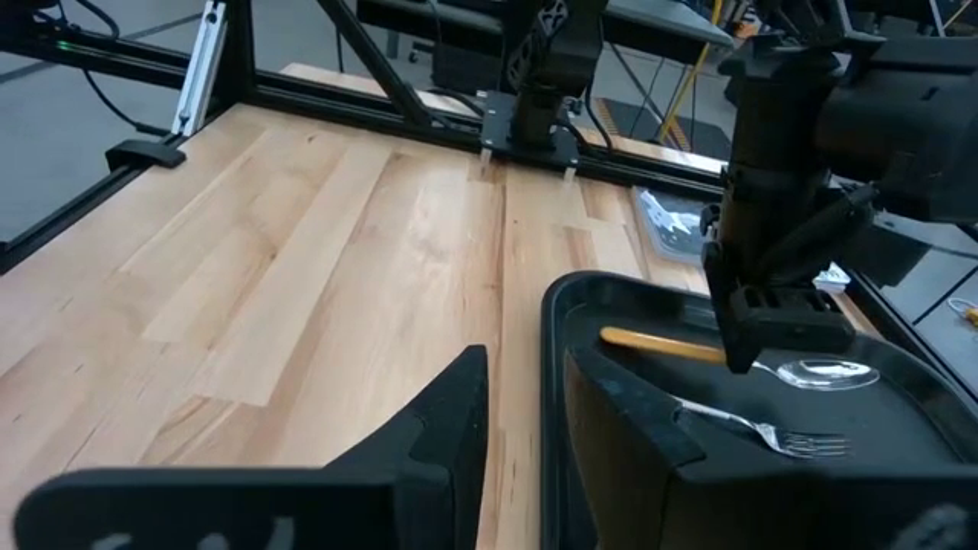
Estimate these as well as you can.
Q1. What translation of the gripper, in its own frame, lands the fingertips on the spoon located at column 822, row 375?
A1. Right by 27 cm, down by 17 cm, forward by 27 cm.

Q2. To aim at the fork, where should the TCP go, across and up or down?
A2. Right by 22 cm, down by 18 cm.

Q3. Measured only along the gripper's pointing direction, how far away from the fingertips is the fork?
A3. About 19 cm.

